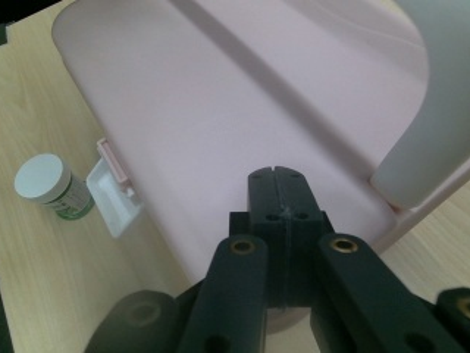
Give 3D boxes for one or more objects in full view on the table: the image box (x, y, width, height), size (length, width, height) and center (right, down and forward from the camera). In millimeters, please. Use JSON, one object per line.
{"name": "white-capped bottle", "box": [15, 154, 79, 65], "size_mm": [39, 39, 54], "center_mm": [-152, 12, 284]}

